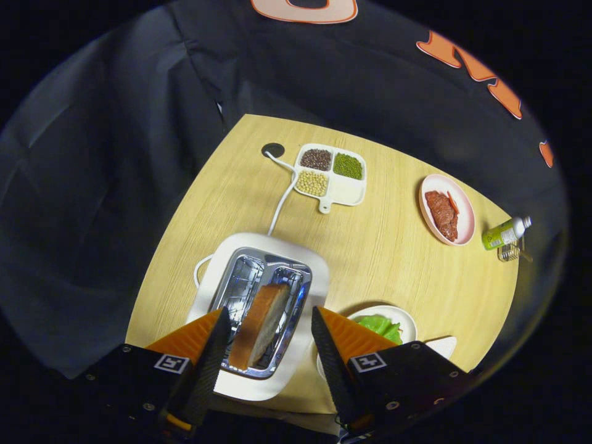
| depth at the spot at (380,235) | 393 mm |
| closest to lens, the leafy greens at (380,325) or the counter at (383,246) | The leafy greens |
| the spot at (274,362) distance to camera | 148 mm |
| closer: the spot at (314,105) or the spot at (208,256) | The spot at (208,256) |
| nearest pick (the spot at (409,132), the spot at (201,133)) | The spot at (409,132) |
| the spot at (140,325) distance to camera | 277 mm |
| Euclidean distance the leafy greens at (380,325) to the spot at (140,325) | 483 mm |
